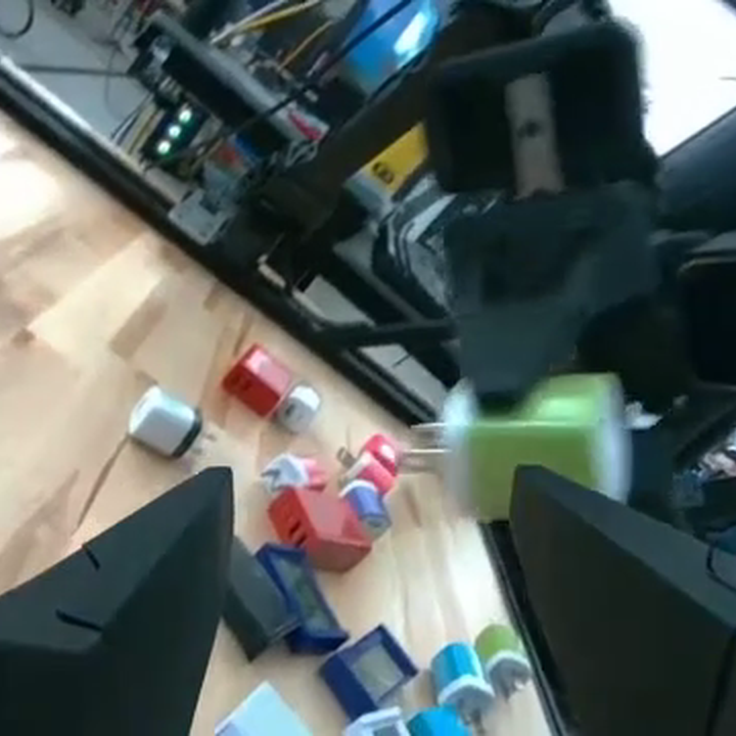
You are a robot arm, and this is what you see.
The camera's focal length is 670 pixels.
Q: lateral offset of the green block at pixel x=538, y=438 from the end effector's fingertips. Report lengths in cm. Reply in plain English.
Roughly 3.6 cm to the right for the green block at pixel x=538, y=438.
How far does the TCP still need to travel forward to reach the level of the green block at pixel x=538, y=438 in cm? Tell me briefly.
About 2.9 cm.
